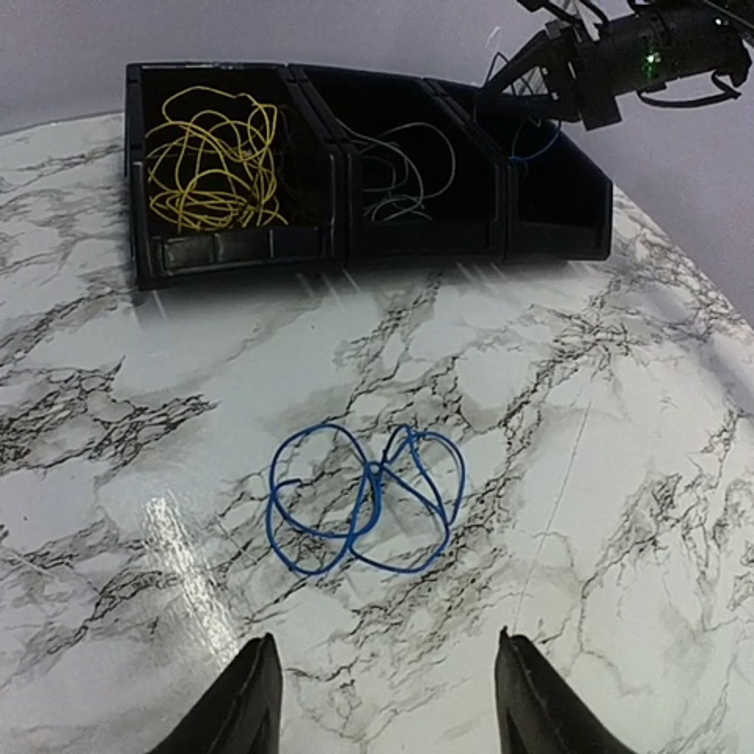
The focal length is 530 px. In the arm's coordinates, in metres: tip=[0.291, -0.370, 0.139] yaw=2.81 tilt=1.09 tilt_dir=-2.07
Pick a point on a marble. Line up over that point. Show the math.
Marble: pixel (665, 522)
Spot straight below the gripper: (292, 694)
Offset right in the picture ≈ 0.229 m
Offset up in the picture ≈ 0.097 m
Picture right, in the arm's axes = (cos(yaw), sin(yaw)) = (cos(2.81), sin(2.81)) = (-0.946, 0.326)
Picture up, in the arm's axes = (-sin(yaw), cos(yaw)) = (-0.326, -0.946)
Move = offset right · picture right + offset up · picture up = 0.229 · (-0.946, 0.326) + 0.097 · (-0.326, -0.946) = (-0.248, -0.017) m
New position = tip + move = (0.291, -0.370) + (-0.248, -0.017) = (0.043, -0.387) m
Length of the move = √((-0.248)² + (-0.017)²) = 0.249 m
Lined up before moving (within 0.02 m)? 0.249 ≥ 0.02, so no
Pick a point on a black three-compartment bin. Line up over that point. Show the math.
Black three-compartment bin: pixel (382, 165)
Spot straight below the gripper: (292, 694)
Offset right in the picture ≈ 0.034 m
Offset up in the picture ≈ 0.377 m
Picture right, in the arm's axes = (cos(yaw), sin(yaw)) = (cos(2.81), sin(2.81)) = (-0.946, 0.326)
Picture up, in the arm's axes = (-sin(yaw), cos(yaw)) = (-0.326, -0.946)
Move = offset right · picture right + offset up · picture up = 0.034 · (-0.946, 0.326) + 0.377 · (-0.326, -0.946) = (-0.155, -0.346) m
New position = tip + move = (0.291, -0.370) + (-0.155, -0.346) = (0.136, -0.716) m
Length of the move = √((-0.155)² + (-0.346)²) = 0.379 m
Lined up before moving (within 0.02 m)? 0.379 ≥ 0.02, so no
